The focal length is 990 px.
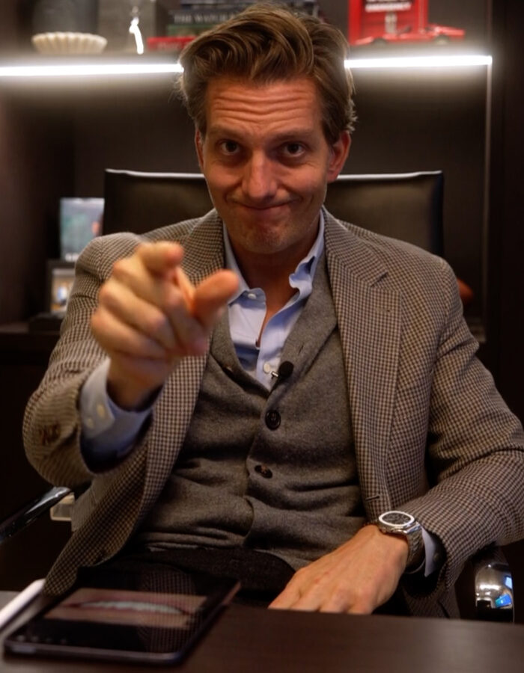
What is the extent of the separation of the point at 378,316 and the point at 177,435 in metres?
0.40

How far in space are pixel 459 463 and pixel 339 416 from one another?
0.21m

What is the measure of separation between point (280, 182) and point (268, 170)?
0.09 feet

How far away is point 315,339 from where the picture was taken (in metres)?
1.56

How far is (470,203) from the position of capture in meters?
2.85

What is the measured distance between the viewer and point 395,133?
113 inches

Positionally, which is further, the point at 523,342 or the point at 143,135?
the point at 143,135

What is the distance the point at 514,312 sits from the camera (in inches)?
92.0

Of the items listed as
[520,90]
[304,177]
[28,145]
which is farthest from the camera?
[28,145]

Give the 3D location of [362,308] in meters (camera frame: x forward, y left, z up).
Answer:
(1.61, -0.16, 0.05)

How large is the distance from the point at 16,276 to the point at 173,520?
4.84 feet

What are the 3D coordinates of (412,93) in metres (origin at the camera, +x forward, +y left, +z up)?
(2.82, -0.43, 0.70)

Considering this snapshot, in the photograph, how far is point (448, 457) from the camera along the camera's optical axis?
5.23 ft

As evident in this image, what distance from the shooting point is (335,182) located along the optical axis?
1.96 m

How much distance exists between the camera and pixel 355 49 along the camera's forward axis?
245cm

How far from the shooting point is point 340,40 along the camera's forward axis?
162cm

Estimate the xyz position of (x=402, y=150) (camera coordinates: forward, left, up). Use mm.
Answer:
(2869, -408, 541)

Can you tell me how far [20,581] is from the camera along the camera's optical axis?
8.56 ft

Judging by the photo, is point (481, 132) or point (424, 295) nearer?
point (424, 295)

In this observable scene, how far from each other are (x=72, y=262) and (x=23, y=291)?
16 centimetres

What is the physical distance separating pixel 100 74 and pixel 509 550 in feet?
5.35

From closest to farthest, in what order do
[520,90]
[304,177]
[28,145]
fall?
[304,177]
[520,90]
[28,145]

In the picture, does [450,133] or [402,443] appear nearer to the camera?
[402,443]
